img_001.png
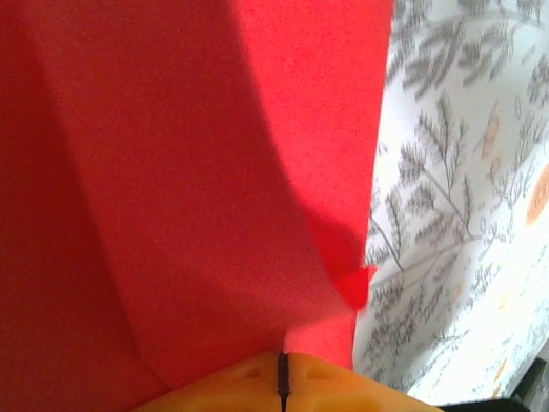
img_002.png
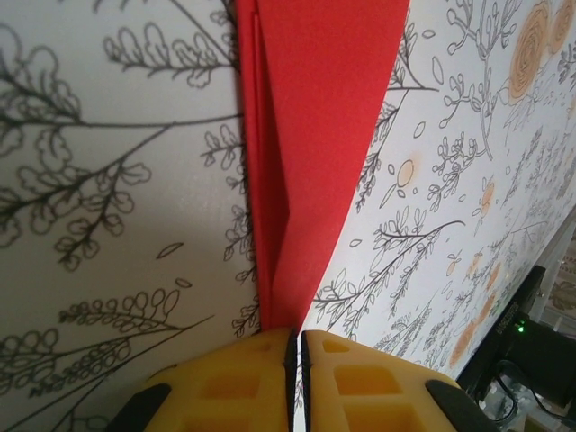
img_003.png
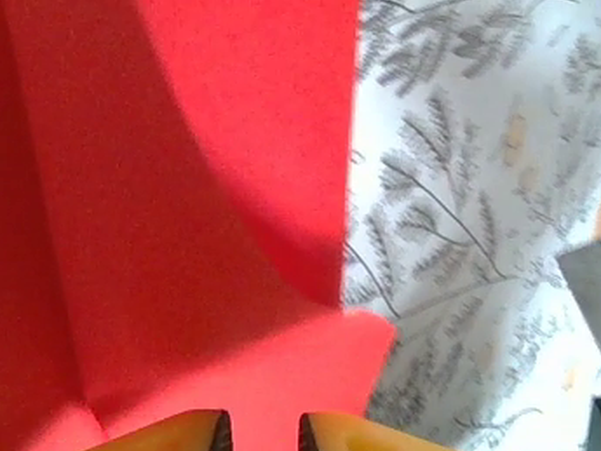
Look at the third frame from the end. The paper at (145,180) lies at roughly 5.8 cm from the camera.
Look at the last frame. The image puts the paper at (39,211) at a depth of 8.4 cm.
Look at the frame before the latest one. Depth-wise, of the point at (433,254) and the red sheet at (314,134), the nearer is the red sheet at (314,134).
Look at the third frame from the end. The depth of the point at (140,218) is 5.9 cm.
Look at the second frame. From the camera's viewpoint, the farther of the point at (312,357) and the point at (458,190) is the point at (458,190).
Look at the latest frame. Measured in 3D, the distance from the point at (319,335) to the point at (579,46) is 12.3 cm.
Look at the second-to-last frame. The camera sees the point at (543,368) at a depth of 31.7 cm.
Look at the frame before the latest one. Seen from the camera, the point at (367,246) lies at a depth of 10.9 cm.
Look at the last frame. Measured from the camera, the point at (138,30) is 8.6 cm away.
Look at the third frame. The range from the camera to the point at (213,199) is 10.4 cm.
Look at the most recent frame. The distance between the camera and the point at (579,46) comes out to 19.9 cm.
